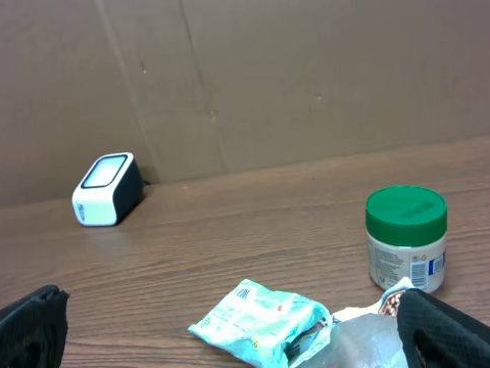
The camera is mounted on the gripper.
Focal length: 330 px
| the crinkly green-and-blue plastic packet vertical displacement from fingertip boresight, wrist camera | down 6.0 inches |
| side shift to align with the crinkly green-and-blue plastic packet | right 0.6 inches |
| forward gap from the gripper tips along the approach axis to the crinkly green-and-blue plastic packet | 5.5 inches |
